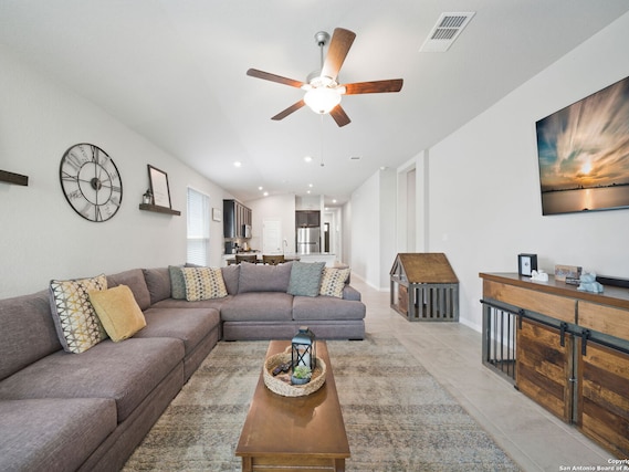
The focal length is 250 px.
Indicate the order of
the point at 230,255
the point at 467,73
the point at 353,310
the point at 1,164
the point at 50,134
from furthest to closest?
the point at 230,255
the point at 353,310
the point at 467,73
the point at 50,134
the point at 1,164

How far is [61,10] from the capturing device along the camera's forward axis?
4.99 feet

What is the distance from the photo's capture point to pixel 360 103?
9.65 feet

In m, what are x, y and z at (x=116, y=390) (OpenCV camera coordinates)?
(-1.07, 0.83, 1.29)

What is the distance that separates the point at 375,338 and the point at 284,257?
11.9 feet

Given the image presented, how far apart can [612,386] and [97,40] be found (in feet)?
13.1

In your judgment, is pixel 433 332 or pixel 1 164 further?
pixel 433 332

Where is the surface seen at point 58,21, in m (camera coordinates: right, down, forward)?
(-1.72, -1.43, 1.59)

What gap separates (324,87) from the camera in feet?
6.41

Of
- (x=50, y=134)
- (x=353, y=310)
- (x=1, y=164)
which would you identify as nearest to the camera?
(x=1, y=164)

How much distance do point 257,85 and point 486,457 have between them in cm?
330

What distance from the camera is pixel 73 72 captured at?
2.05 meters

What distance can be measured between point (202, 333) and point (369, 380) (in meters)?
1.59

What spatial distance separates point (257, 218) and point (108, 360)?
25.3 ft

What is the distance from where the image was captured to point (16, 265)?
1.77 meters

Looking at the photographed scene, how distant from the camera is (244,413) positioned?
5.74ft

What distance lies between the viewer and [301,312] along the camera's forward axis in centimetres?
304

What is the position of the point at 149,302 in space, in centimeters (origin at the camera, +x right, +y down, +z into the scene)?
(-192, 77, 282)

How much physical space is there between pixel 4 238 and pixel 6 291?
0.38 m

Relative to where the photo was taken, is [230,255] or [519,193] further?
[230,255]

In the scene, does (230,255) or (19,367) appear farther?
(230,255)

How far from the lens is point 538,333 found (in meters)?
1.99

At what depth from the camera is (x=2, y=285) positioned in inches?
66.1
